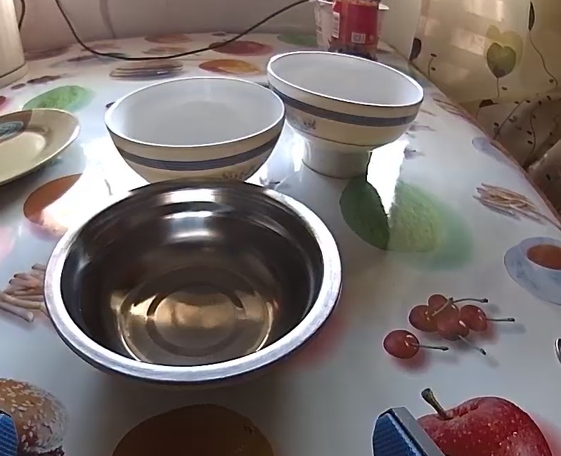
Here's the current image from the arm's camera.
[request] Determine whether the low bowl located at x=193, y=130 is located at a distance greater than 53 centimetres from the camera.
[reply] no
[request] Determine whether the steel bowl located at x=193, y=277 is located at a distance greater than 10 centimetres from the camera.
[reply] yes
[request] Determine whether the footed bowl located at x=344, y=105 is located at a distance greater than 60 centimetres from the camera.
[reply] no
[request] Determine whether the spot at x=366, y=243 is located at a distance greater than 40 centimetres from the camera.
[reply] no
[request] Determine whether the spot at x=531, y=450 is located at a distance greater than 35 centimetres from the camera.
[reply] no
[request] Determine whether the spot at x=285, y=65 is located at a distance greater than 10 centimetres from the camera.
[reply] yes
